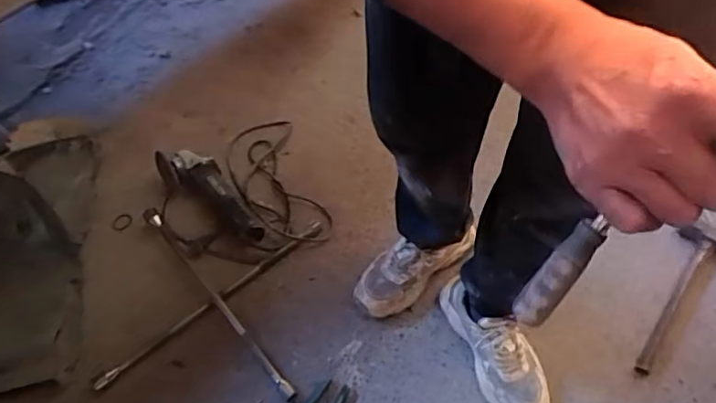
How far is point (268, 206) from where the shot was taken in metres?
1.19

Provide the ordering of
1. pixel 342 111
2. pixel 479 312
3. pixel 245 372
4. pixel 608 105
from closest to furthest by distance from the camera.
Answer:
pixel 608 105, pixel 479 312, pixel 245 372, pixel 342 111

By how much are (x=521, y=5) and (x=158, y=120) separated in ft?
4.24

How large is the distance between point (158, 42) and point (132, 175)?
0.41m

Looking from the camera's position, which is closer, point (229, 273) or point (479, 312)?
point (479, 312)

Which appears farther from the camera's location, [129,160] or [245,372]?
[129,160]

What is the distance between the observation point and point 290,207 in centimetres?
118.8

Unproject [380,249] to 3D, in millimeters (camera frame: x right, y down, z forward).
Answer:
(47, 98, 1125)

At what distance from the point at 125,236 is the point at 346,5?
2.926 feet

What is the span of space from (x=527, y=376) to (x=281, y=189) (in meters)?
0.65

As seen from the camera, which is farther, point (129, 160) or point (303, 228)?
point (129, 160)

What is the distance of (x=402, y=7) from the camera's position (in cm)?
32.9

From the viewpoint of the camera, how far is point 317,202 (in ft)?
3.97

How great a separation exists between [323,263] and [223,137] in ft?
1.34

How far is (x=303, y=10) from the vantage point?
5.254 ft

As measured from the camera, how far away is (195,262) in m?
1.12

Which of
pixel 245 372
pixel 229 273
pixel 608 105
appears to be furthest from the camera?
pixel 229 273

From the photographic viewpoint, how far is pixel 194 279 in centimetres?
111.2

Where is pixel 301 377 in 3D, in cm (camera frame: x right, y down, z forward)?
(-9.9, 31.3, 97.0)

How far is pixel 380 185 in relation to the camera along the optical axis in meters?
1.21

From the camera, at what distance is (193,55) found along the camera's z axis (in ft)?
4.87

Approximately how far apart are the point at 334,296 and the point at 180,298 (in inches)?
11.72

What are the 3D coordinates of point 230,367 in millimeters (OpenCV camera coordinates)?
(-230, 301, 998)
